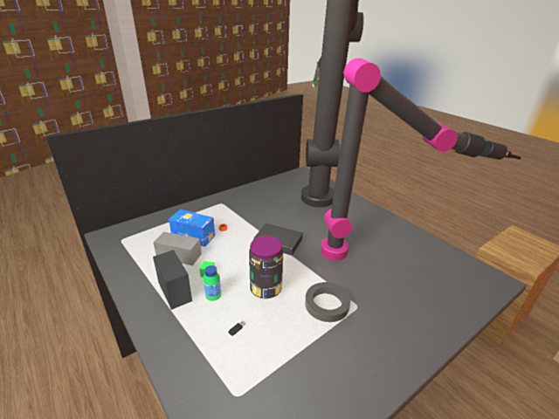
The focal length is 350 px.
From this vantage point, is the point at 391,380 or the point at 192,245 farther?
the point at 192,245

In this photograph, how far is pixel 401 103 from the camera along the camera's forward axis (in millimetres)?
838

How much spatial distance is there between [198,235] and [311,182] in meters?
0.467

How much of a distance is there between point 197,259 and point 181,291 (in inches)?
7.25

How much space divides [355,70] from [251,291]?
23.38 inches

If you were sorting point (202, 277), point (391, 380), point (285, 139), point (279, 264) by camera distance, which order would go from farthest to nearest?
point (285, 139)
point (202, 277)
point (279, 264)
point (391, 380)

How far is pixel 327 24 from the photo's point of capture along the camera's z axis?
0.952 meters

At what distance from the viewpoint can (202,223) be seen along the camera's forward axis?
3.487 ft

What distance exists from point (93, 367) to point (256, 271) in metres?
1.105

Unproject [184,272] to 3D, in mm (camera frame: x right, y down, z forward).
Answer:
(-230, 154, 844)

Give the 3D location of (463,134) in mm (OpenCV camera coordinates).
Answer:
(500, -203, 944)

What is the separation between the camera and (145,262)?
101.5 cm

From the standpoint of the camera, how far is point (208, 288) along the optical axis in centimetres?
87.0

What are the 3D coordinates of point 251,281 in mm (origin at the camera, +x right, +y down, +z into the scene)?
(-73, 185, 893)

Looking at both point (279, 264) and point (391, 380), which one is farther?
point (279, 264)

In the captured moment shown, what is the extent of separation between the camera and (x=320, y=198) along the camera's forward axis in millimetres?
1287

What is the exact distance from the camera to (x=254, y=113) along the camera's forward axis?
1381mm

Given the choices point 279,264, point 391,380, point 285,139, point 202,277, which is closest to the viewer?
point 391,380

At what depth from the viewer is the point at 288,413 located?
2.157 ft

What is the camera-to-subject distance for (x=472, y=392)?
1.426m

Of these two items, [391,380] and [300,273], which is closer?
[391,380]

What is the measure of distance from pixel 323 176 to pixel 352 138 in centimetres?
41.0

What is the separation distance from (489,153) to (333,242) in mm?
483
